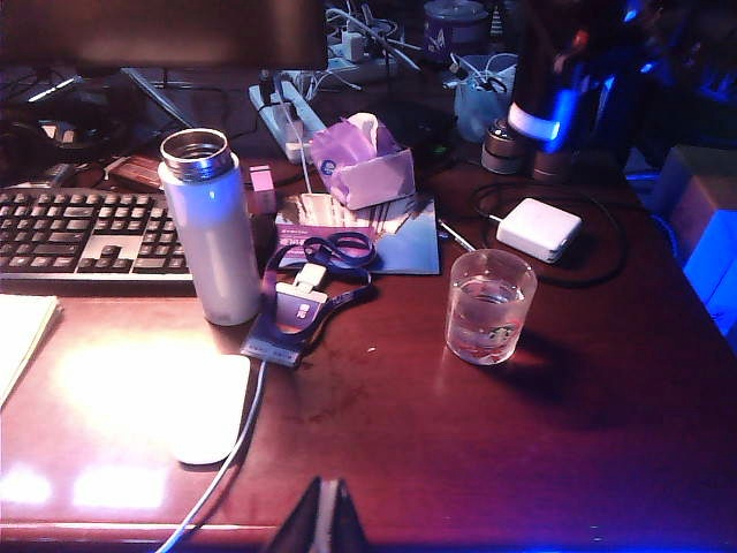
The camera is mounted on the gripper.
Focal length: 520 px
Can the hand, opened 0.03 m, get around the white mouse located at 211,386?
No.

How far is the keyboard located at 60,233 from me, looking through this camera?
About 0.613 m.

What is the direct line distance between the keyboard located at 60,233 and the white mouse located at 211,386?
About 0.288 m.

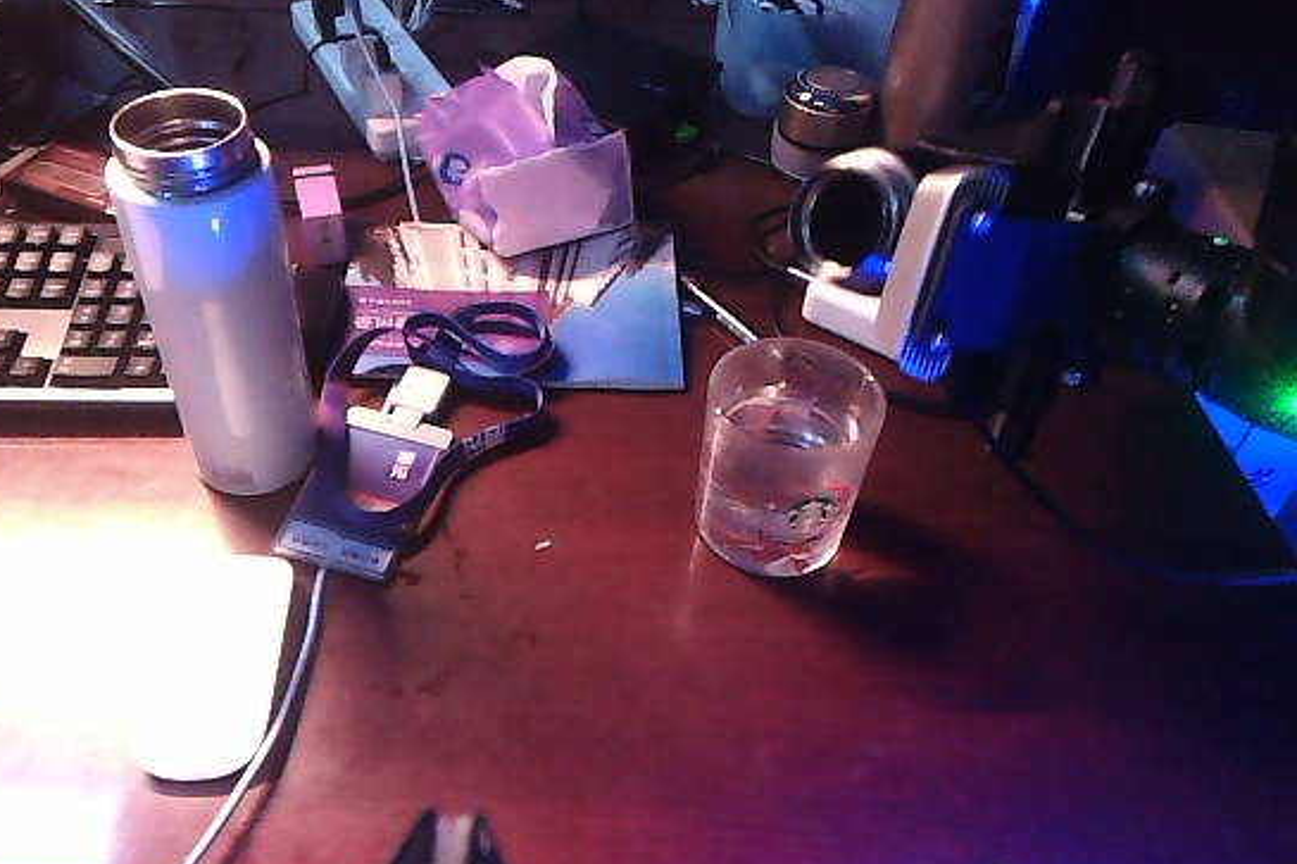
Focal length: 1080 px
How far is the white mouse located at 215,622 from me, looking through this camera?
About 0.496 m.

